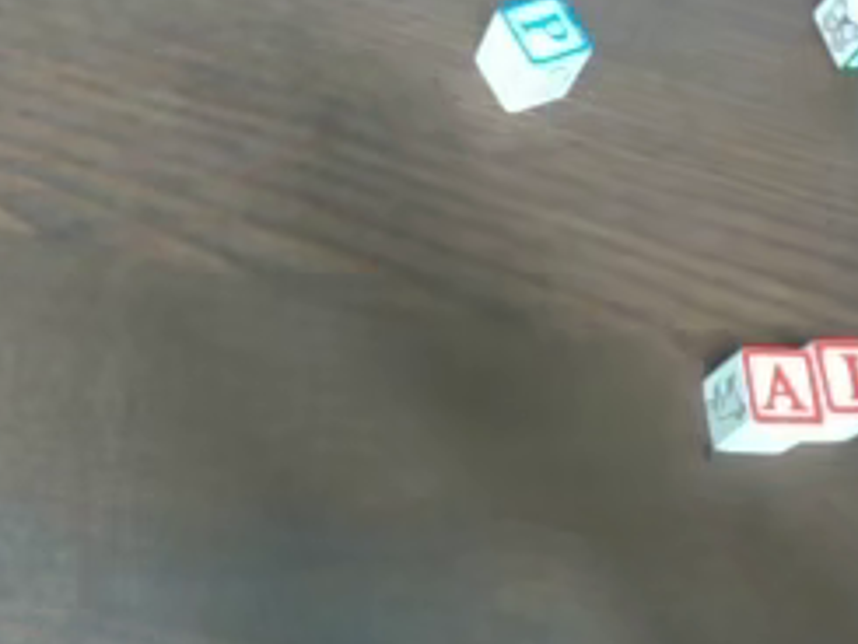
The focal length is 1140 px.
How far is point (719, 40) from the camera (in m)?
0.496
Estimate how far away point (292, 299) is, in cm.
41.0
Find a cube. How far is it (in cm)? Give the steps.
Position in the image: (537, 47)
Endpoints: (484, 78), (578, 24)
Size in the image = sqrt((578 - 484)^2 + (78 - 24)^2) = 108 px
True size: about 4.1 cm
Distance = focal length * true size / size in the image = 1140 * 4.1 / 108 = 43.3 cm
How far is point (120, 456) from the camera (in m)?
0.378
